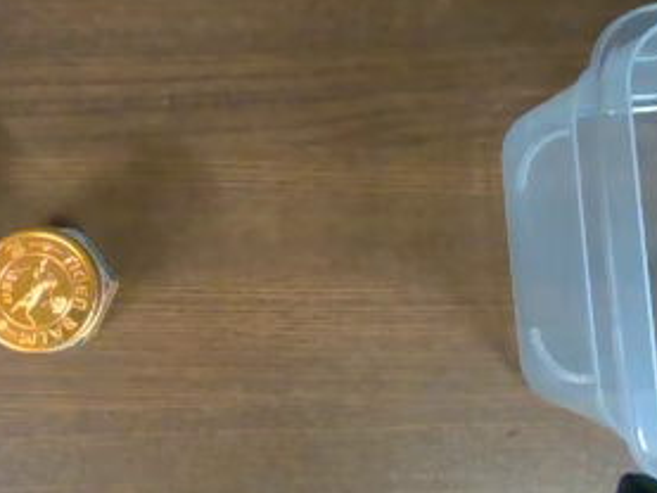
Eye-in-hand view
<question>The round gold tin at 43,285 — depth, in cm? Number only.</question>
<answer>22.8</answer>
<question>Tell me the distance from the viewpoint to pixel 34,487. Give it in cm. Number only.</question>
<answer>27.5</answer>
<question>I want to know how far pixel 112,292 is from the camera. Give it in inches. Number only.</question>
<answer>11.0</answer>
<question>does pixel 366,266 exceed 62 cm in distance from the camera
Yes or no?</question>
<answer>no</answer>
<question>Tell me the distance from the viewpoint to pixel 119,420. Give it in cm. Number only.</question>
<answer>28.2</answer>
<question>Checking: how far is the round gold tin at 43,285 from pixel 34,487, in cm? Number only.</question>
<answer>9.4</answer>
